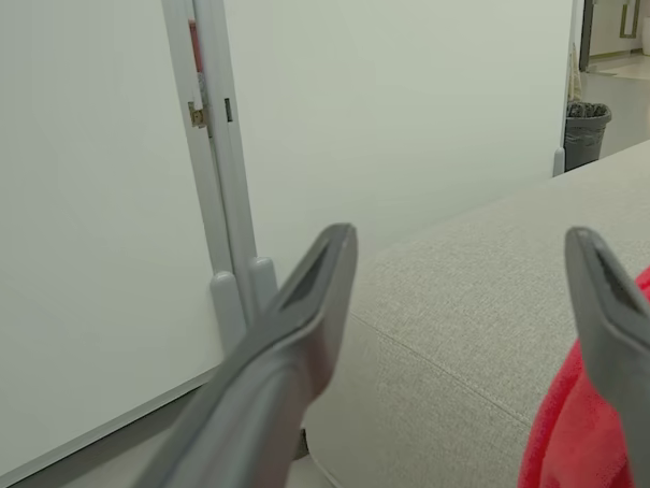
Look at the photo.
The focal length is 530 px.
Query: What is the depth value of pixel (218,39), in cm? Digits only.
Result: 76
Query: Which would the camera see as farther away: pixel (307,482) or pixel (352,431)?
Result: pixel (307,482)
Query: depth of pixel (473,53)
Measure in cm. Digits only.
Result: 106
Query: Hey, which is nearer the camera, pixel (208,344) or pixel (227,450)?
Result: pixel (227,450)
